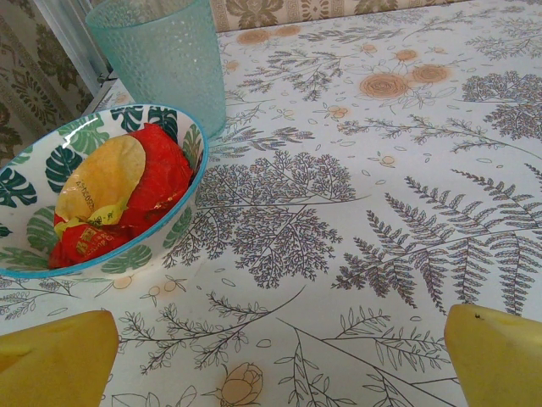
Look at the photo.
Depth comparison of the point at <450, 176> and the point at <54, 216>: the farther is the point at <450, 176>.
The distance separating the leaf-patterned bowl at <51, 246> and the teal tumbler at <161, 51> is roughly 13 centimeters.
Of the point at <134, 247> and the teal tumbler at <161, 51>, the camera is farther from the teal tumbler at <161, 51>.
Looking through the camera, the leaf-patterned bowl at <51, 246> is about 18 centimeters away.
Between the point at <172, 36> and the point at <490, 336>, the object deeper in the scene is the point at <172, 36>.
From where the picture was taken, the point at <67, 131> is about 20 centimeters away.
